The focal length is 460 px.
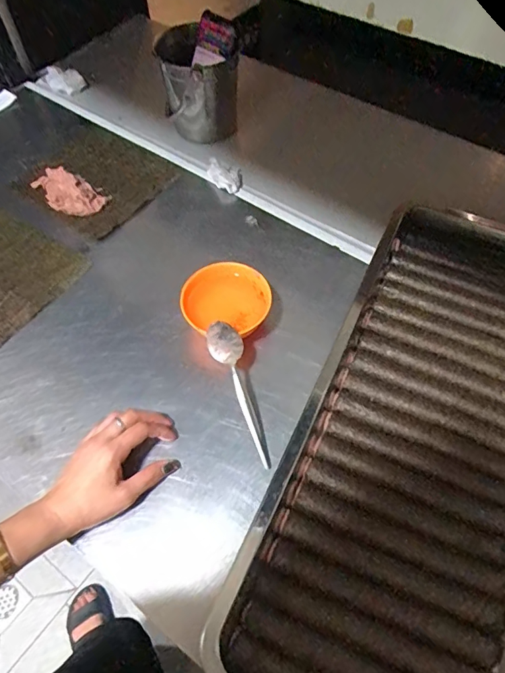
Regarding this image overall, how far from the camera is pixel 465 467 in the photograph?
0.462 meters

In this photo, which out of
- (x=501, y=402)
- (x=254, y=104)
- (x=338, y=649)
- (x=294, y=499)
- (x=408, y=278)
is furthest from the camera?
(x=254, y=104)

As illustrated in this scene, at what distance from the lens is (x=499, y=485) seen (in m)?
0.453

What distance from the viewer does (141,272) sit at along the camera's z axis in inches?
25.73

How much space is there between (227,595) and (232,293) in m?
0.320

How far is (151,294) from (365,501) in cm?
38.2

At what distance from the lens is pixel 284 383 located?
0.552 m

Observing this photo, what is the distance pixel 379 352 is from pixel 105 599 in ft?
3.216

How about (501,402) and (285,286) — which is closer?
(501,402)

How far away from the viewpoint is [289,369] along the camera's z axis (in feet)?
1.840

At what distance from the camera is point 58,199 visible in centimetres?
66.4

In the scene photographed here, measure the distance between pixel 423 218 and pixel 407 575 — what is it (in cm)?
42.7

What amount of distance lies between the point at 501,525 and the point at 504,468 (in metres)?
0.055

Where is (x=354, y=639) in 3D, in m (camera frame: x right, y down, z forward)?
(0.085, 0.253, 0.386)

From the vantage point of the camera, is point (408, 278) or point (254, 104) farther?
point (254, 104)

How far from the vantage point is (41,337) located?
0.588 m

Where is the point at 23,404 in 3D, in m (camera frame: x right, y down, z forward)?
(-0.262, 0.078, 0.529)

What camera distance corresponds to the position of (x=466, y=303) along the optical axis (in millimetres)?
565

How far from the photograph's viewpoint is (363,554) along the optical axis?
42.2cm

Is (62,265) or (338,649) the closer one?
(338,649)

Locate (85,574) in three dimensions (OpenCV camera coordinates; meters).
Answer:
(-0.421, 0.599, 1.164)

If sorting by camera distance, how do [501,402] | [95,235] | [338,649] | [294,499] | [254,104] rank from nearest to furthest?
[338,649]
[294,499]
[501,402]
[95,235]
[254,104]

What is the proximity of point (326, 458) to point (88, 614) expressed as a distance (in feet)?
3.102
